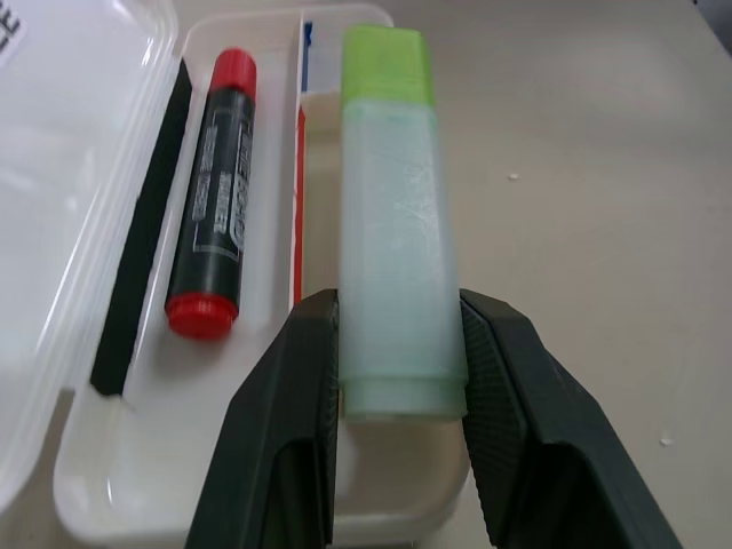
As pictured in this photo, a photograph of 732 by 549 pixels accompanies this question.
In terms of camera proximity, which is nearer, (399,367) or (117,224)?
(399,367)

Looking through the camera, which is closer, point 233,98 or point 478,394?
point 478,394

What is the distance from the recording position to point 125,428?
11.8cm

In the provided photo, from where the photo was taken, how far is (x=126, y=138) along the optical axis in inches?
5.69

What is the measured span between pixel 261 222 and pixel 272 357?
92 mm

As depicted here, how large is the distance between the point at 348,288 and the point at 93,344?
0.239ft

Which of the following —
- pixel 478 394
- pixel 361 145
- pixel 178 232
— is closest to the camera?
pixel 478 394

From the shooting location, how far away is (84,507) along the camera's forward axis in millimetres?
104

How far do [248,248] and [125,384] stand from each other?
54mm

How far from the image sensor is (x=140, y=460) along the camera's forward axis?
11.4 centimetres

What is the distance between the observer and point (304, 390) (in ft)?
0.209

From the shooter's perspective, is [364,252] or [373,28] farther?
[373,28]

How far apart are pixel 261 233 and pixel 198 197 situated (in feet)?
0.075

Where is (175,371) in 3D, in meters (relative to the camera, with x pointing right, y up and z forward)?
(-0.053, -0.027, 0.126)

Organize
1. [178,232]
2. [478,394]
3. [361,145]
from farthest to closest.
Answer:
[178,232], [361,145], [478,394]

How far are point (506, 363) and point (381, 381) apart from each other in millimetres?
23

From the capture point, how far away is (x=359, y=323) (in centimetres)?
8.5

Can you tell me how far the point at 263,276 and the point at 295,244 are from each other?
0.048ft

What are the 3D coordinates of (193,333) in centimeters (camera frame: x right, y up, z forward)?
(-4.8, -1.6, 12.8)

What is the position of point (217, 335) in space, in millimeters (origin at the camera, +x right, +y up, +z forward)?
(-42, -17, 130)

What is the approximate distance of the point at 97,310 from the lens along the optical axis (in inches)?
4.70

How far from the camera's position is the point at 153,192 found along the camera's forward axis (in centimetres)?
14.8

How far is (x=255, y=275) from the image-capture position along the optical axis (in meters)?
0.144
